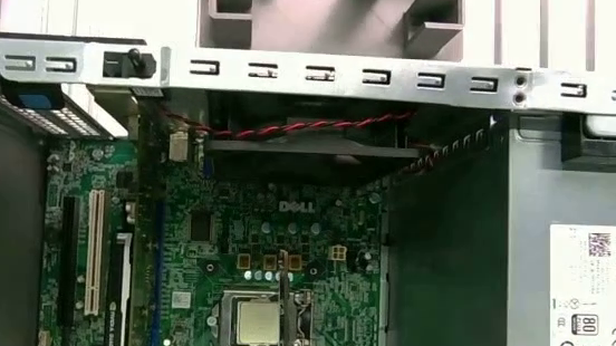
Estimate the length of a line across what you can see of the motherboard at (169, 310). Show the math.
True span ≈ 24.2 cm
Endpoints: (40, 308), (376, 315)
Span in the image = √((376 − 40)² + (315 − 308)²) = 336 px
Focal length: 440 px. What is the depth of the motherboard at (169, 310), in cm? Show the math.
Distance from the camera = focal length × true span ÷ span in the image = 440 × 24.2 ÷ 336 = 31.7 cm
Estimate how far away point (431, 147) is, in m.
0.255
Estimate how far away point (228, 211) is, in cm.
32.3
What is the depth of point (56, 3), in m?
0.336
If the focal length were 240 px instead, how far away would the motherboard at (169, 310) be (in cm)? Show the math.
Distance from the camera = focal length × true span ÷ span in the image = 240 × 24.2 ÷ 336 = 17.3 cm
